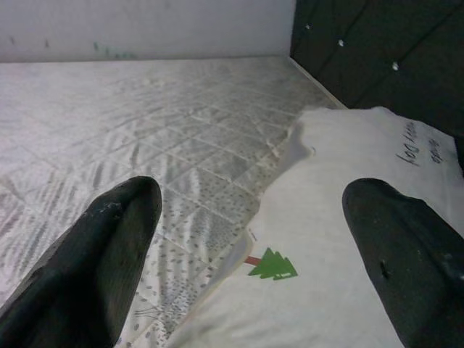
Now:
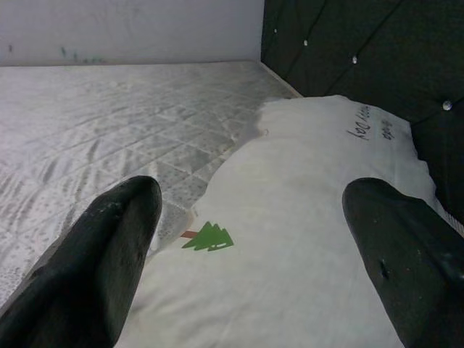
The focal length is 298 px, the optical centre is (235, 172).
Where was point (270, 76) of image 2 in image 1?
[301, 74]
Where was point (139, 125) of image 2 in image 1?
[176, 128]
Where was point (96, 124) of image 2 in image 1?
[134, 126]
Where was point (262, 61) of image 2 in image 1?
[291, 56]
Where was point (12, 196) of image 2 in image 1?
[68, 202]
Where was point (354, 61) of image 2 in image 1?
[395, 68]
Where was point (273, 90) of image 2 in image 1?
[305, 89]
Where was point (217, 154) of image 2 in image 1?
[254, 160]
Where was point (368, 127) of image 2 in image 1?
[417, 149]
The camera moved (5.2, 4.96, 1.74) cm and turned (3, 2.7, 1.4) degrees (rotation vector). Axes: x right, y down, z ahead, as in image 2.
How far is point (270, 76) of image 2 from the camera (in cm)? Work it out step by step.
Same point in image 1: (301, 74)
Lens distortion: small
Without the rotation = (301, 74) rotated by (-3, -2.7, -1.4) degrees = (283, 90)
Disparity in y = 90 − 76 = 14 px
Pixels from centre = 90 − 172 = -82 px
Depth = (focal length × move down − pixels from centre × move ahead) / disparity = (298 × 4.96 − (-82) × 1.74) / 14 = (1478.08 − (-142.68)) / 14 = 1620.76 / 14 = 115.8 cm
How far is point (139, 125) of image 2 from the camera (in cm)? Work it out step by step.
Same point in image 1: (176, 128)
Lens distortion: small
Without the rotation = (176, 128) rotated by (-3, -2.7, -1.4) degrees = (161, 145)
Disparity in x = 161 − 139 = 22 px
Pixels from centre = 161 − 235 = -74 px
Depth = (focal length × move right − pixels from centre × move ahead) / disparity = (298 × 5.2 − (-74) × 1.74) / 22 = (1549.6 − (-128.76)) / 22 = 1678.36 / 22 = 76.3 cm
